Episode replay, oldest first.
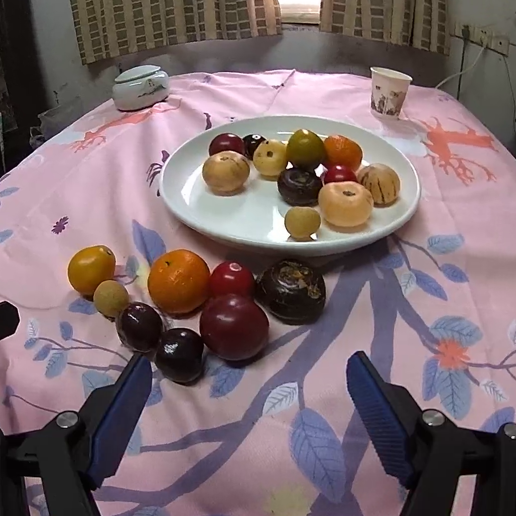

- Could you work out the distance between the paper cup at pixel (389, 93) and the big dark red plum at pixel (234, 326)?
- About 46.3 centimetres apart.
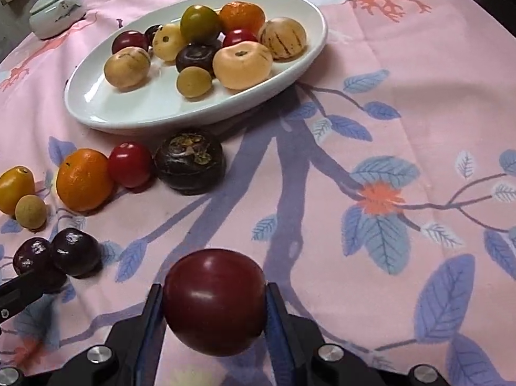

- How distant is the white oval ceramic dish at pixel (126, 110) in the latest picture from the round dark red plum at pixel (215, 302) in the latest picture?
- Best guess: 22.3 centimetres.
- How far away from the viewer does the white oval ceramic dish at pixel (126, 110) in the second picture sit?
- Estimated at 27.1 centimetres.
